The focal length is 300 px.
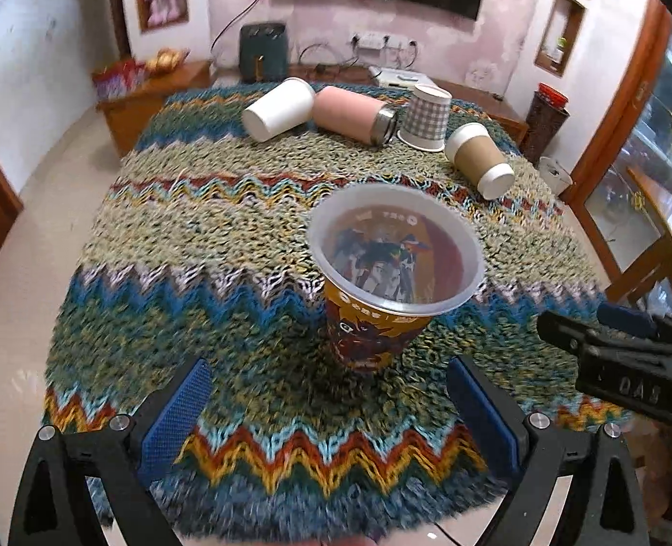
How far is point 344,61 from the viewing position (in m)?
1.331

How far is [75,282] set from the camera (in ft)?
0.735

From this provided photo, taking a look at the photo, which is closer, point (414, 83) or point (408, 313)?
point (408, 313)

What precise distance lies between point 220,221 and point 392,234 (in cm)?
17.7

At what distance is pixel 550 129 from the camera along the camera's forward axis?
4.123 feet

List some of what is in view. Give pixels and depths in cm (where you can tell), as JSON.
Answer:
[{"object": "printed plastic cup", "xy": [390, 281], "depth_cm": 21.3}, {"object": "pink steel tumbler", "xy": [356, 113], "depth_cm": 33.4}, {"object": "dark air fryer", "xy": [263, 52], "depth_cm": 99.9}, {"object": "checked cup", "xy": [426, 118], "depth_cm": 34.5}, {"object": "glass cabinet", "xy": [664, 154]}, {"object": "knitted zigzag cloth", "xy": [208, 222], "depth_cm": 27.6}]

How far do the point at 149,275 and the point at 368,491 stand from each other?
25.8 cm

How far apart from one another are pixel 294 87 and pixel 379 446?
0.404 metres

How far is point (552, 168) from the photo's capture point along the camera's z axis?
142.7 cm

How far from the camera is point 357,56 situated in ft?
4.298

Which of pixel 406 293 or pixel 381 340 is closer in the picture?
pixel 381 340

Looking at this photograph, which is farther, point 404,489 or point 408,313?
point 404,489

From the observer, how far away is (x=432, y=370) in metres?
0.217

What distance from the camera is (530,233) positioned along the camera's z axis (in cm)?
31.7

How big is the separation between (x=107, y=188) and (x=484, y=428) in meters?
1.752

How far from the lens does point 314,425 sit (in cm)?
19.0

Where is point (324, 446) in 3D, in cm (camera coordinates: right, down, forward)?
(-0.7, 12.0, 18.2)

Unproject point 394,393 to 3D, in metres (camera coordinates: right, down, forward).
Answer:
(0.044, 0.091, 0.208)
